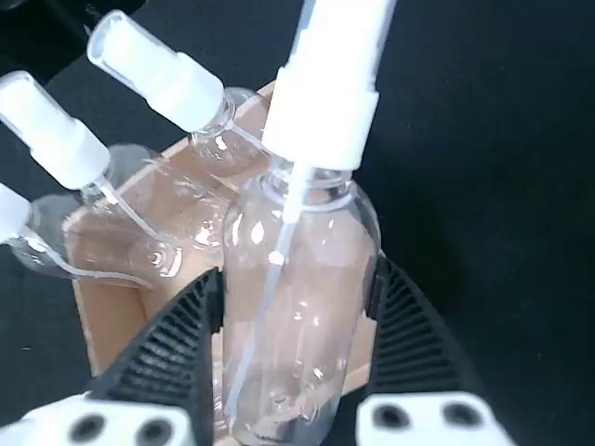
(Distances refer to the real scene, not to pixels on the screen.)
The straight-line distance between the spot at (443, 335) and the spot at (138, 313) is 21 centimetres.
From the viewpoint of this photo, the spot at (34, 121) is 15 centimetres away.
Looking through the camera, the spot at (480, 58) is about 25 centimetres away.
